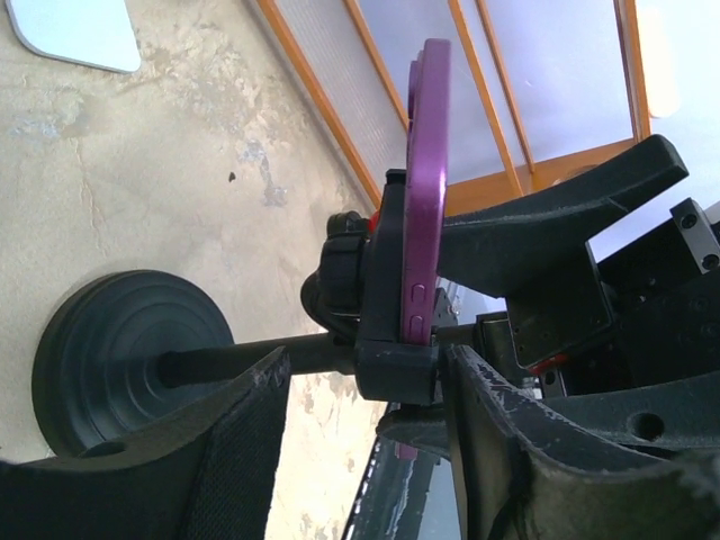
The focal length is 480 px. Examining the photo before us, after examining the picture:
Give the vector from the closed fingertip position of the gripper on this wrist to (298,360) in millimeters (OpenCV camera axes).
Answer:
(-30, 12, 57)

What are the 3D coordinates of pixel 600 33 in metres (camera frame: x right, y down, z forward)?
(0.313, -0.309, 0.603)

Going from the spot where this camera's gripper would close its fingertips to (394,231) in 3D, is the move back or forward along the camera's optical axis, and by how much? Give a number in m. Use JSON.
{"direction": "back", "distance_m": 0.026}

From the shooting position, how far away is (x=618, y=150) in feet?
1.89

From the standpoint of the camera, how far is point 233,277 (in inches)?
13.58

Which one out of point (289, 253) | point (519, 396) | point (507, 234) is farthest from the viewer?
point (289, 253)

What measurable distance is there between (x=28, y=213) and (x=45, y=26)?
97 mm

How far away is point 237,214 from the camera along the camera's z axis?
0.36 meters

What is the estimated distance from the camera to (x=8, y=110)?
0.786 feet

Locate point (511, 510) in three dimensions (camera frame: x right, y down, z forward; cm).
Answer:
(2.6, 4.2, 8.1)

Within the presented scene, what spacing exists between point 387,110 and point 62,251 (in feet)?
1.51

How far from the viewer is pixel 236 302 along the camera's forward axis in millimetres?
344

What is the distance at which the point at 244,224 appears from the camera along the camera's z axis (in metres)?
0.36

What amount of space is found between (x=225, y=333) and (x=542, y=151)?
59.0 cm

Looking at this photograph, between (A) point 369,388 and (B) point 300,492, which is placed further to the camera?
(B) point 300,492

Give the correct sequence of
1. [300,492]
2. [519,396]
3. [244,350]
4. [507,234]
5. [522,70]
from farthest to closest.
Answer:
[522,70] > [300,492] > [244,350] > [507,234] > [519,396]

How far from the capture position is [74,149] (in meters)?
0.26

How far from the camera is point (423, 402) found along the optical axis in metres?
0.12

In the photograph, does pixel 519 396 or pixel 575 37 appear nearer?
pixel 519 396

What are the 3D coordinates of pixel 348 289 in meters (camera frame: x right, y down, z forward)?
(-0.003, 0.006, 0.138)

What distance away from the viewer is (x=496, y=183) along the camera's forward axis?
24.72 inches

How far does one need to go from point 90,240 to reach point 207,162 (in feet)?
0.35

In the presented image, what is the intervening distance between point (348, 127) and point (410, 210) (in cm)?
45.7

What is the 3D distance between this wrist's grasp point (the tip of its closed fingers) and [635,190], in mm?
116

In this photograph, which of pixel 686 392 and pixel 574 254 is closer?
pixel 686 392

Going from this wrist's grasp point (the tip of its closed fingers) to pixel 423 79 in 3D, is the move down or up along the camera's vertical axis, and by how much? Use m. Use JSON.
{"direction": "up", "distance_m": 0.068}

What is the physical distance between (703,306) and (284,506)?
0.990ft
